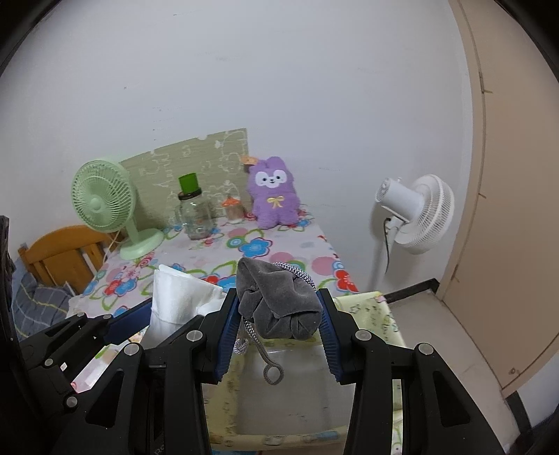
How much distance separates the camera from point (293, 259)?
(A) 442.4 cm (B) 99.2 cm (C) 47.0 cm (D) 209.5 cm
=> (C)
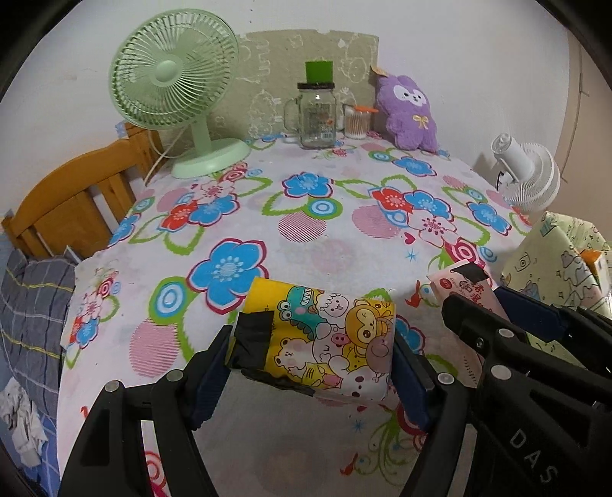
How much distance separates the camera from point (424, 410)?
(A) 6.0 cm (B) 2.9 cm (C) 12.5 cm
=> (A)
